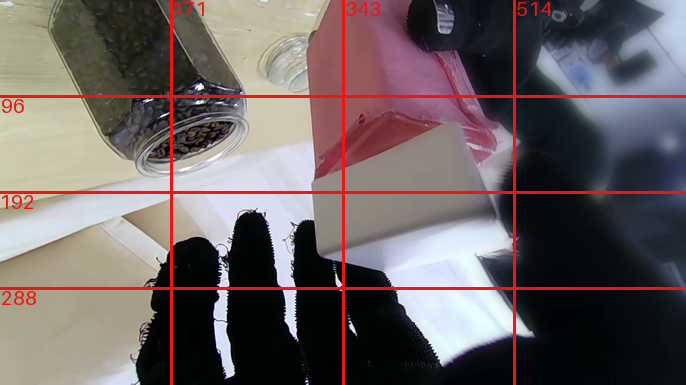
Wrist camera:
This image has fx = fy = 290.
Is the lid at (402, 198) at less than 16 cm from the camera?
yep
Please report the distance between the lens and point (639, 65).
308.3 cm
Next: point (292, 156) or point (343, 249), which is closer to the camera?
point (343, 249)
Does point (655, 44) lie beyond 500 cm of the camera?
nope
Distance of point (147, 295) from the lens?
44.3 cm
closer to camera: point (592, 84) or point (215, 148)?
point (215, 148)
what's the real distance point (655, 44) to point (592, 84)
61.1 cm
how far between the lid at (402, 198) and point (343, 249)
2.5 cm
